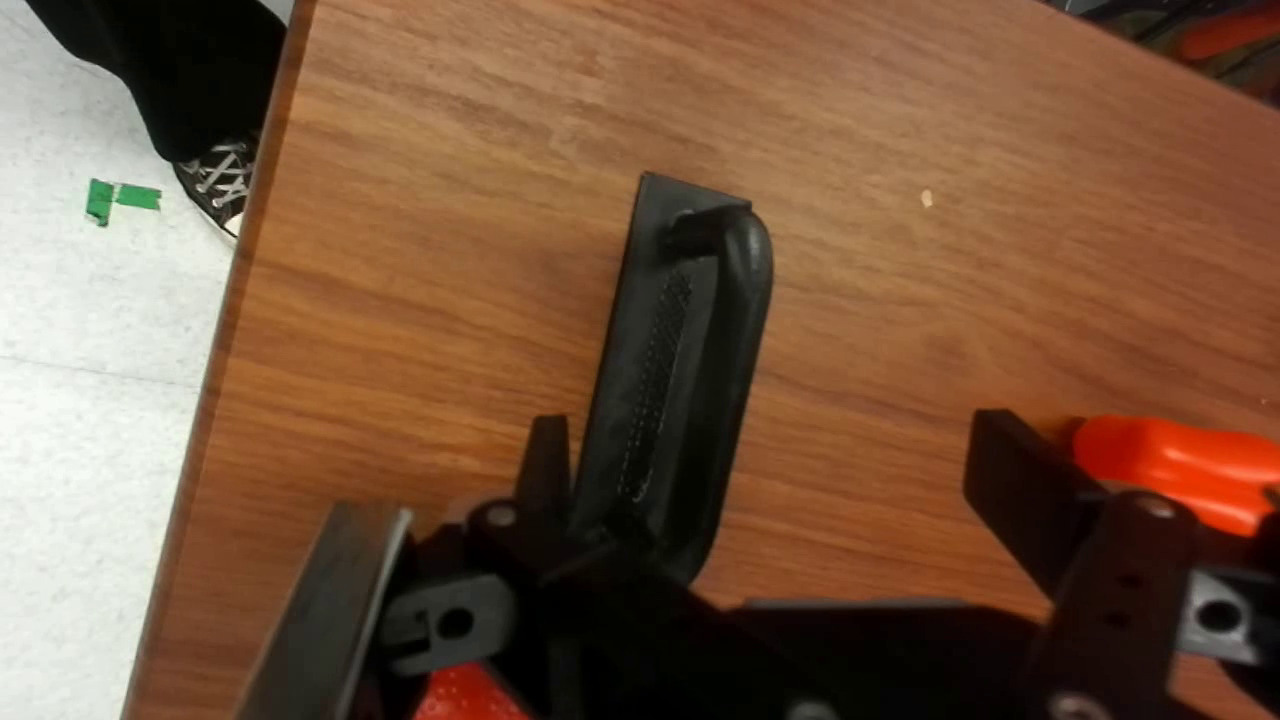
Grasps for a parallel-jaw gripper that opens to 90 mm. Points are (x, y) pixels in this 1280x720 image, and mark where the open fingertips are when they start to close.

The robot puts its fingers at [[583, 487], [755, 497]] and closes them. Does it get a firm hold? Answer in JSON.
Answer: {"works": true}

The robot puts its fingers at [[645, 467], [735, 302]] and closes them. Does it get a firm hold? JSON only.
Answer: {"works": false, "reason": "too_narrow"}

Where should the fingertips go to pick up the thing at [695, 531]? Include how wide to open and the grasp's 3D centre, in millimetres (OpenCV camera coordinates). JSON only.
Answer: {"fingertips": [[581, 344], [790, 416]], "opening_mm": 62, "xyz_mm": [14, 6, 194]}

